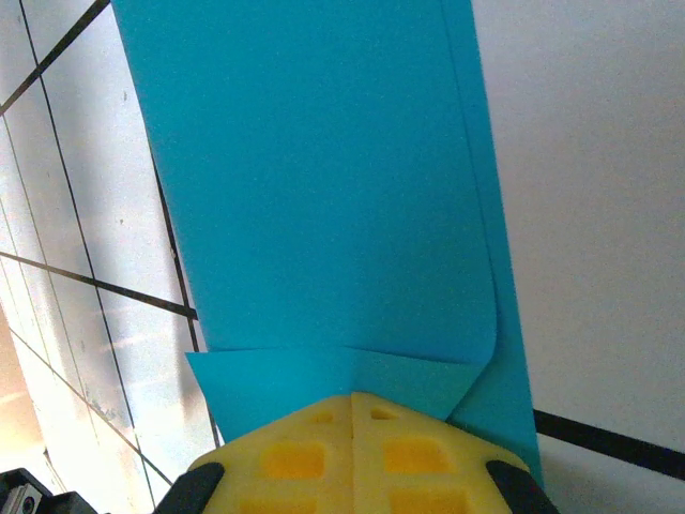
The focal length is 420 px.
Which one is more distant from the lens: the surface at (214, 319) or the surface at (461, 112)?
The surface at (214, 319)
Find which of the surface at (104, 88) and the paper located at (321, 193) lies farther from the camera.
The surface at (104, 88)
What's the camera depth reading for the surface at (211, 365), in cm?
About 13.2 cm
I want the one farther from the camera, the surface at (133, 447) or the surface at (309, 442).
The surface at (133, 447)
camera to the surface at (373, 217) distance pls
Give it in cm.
About 7.7 cm
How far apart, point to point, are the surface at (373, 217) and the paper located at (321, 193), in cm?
About 1.3 cm
